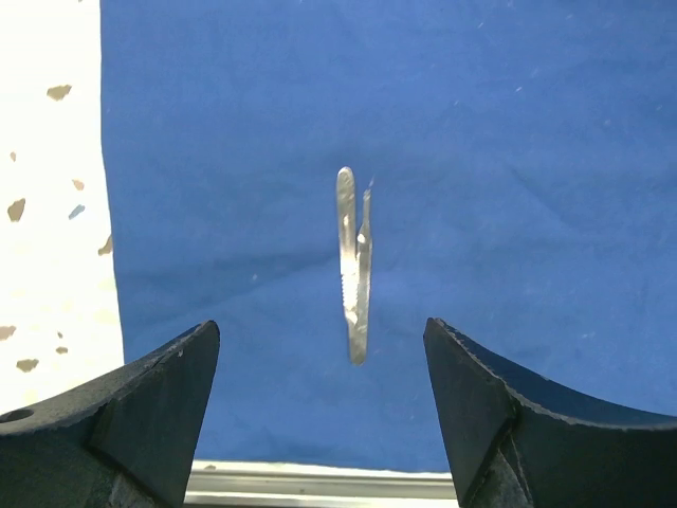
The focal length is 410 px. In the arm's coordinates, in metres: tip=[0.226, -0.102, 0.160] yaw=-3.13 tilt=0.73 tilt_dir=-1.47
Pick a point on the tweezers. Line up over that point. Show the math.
Tweezers: pixel (353, 248)
Going straight down, the gripper lands at: (346, 268)
Offset right in the image ≈ 0.004 m
Offset up in the image ≈ 0.015 m
Image right, in the arm's axes = (cos(yaw), sin(yaw)) = (cos(-3.13), sin(-3.13)) = (-1.000, -0.012)
Image up, in the arm's axes = (-sin(yaw), cos(yaw)) = (0.012, -1.000)
Move = offset right · image right + offset up · image up = 0.004 · (-1.000, -0.012) + 0.015 · (0.012, -1.000) = (-0.004, -0.015) m
Target = tip + move = (0.226, -0.102) + (-0.004, -0.015) = (0.222, -0.117) m
Distance to move = √((-0.004)² + (-0.015)²) = 0.016 m
Already lined up (within 0.02 m)? 0.016 < 0.02, so yes
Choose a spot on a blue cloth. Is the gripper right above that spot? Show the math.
Blue cloth: pixel (509, 126)
Going straight down, the gripper lands at: (346, 268)
Offset right in the image ≈ 0.106 m
Offset up in the image ≈ 0.098 m
Image right, in the arm's axes = (cos(yaw), sin(yaw)) = (cos(-3.13), sin(-3.13)) = (-1.000, -0.012)
Image up, in the arm's axes = (-sin(yaw), cos(yaw)) = (0.012, -1.000)
Move = offset right · image right + offset up · image up = 0.106 · (-1.000, -0.012) + 0.098 · (0.012, -1.000) = (-0.105, -0.099) m
Target = tip + move = (0.226, -0.102) + (-0.105, -0.099) = (0.121, -0.201) m
Distance to move = √((-0.105)² + (-0.099)²) = 0.144 m
Lined up (within 0.02 m)? 0.144 ≥ 0.02, so no
